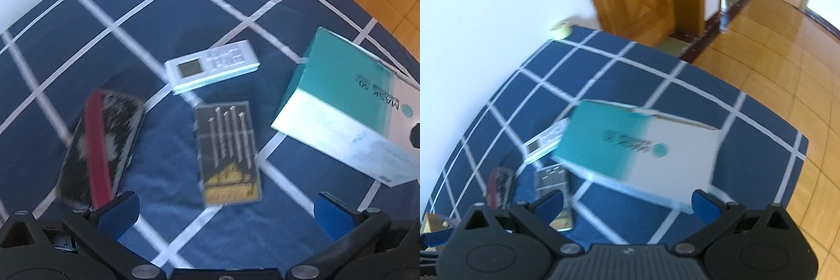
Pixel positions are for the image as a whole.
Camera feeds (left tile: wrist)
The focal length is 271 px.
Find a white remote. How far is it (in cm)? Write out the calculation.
Position in the image: (211, 67)
Edges: (168, 79), (254, 52)
Apparent size = √((254 − 168)² + (79 − 52)²) = 90 px
Physical size ≈ 12.1 cm
Depth = focal length × physical size ÷ apparent size = 271 × 12.1 ÷ 90 = 36.4 cm
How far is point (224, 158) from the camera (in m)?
0.313
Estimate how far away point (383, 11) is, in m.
1.386
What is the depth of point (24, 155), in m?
0.303
